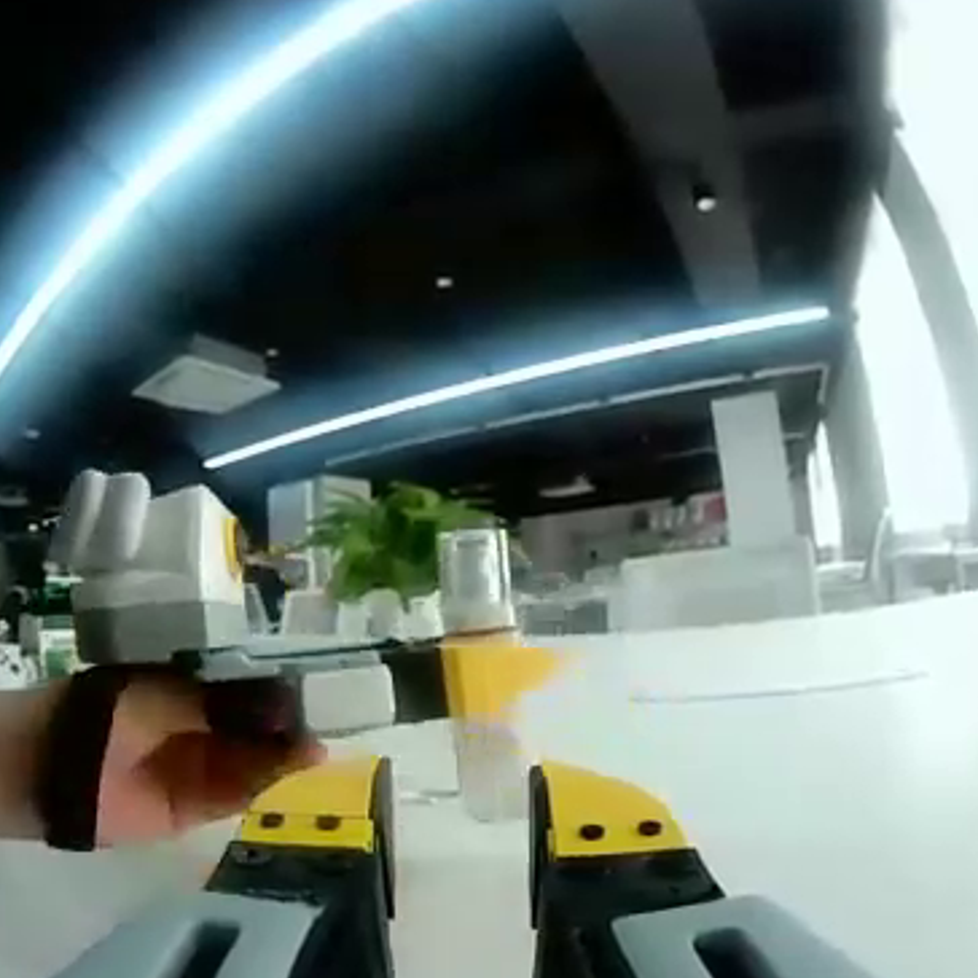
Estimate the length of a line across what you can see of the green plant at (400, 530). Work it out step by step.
Actual span ~ 18.4 cm
Edges: (400, 484), (400, 592)
Span in pixels = 592 - 484 = 108 px
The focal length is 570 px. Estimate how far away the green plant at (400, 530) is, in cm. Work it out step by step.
Distance = focal length * actual span / span in pixels = 570 * 18.4 / 108 = 97.1 cm
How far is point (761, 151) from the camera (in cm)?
217.8
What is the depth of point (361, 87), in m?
1.859
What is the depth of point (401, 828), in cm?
25.6
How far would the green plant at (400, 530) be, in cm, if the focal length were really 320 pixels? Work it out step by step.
Distance = focal length * actual span / span in pixels = 320 * 18.4 / 108 = 54.5 cm
